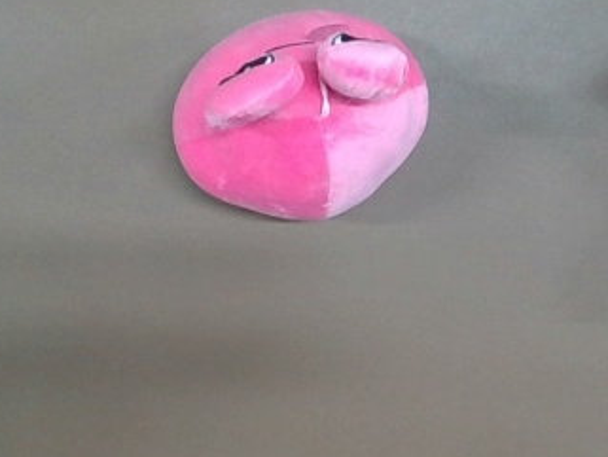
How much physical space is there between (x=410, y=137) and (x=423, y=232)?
5.31 inches

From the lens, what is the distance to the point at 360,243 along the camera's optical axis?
25.16 inches

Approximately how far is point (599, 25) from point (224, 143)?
33.9 centimetres

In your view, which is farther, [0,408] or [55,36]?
[0,408]

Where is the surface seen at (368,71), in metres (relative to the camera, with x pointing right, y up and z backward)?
(0.038, 0.092, -0.432)

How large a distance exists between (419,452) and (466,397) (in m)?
0.068

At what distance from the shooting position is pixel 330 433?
66.5cm

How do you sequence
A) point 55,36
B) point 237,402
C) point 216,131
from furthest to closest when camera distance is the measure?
1. point 237,402
2. point 55,36
3. point 216,131

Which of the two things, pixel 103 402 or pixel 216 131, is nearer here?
pixel 216 131

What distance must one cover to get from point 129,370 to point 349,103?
33.8 cm

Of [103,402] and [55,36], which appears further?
[103,402]

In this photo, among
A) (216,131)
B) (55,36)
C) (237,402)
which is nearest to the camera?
(216,131)

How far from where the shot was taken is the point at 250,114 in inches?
17.00

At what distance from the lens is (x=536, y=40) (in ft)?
1.997

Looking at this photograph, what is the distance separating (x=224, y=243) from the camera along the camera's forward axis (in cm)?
64.3

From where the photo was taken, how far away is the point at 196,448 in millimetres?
671

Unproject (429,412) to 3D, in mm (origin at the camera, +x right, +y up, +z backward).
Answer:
(115, -168, -659)

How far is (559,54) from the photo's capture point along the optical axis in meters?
0.609

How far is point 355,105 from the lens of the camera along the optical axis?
471 mm

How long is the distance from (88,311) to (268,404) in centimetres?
17.9

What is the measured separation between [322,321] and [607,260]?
0.258 m

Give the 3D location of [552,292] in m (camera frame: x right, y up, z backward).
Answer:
(0.222, -0.058, -0.639)

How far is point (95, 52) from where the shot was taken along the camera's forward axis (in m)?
0.623
